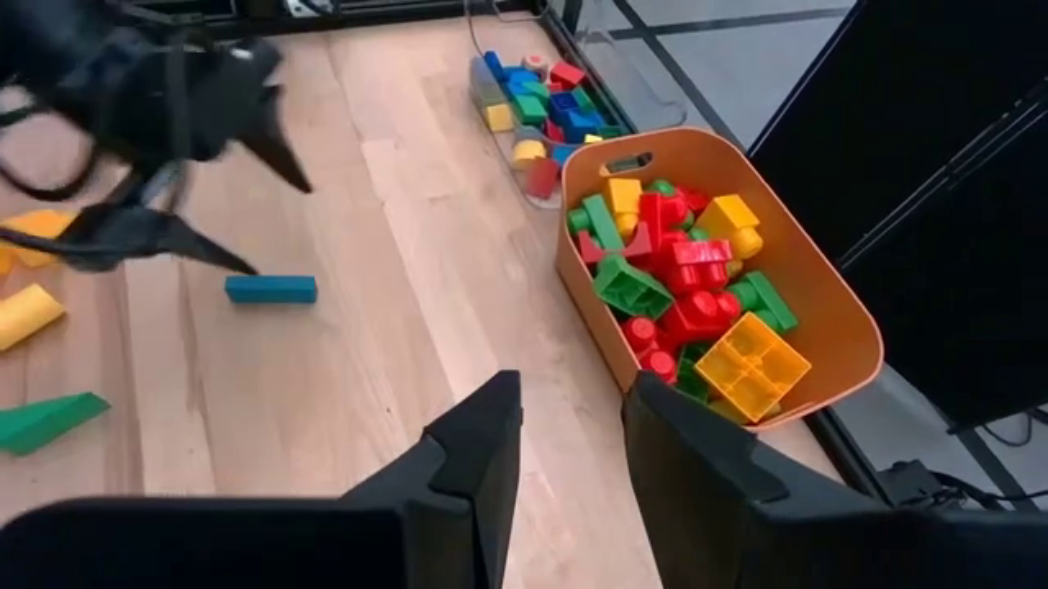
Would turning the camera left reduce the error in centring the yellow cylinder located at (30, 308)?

yes

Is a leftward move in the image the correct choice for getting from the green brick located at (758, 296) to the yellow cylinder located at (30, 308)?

yes

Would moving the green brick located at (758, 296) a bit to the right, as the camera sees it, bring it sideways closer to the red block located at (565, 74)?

no

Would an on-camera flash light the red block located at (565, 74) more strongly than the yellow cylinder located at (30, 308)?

no

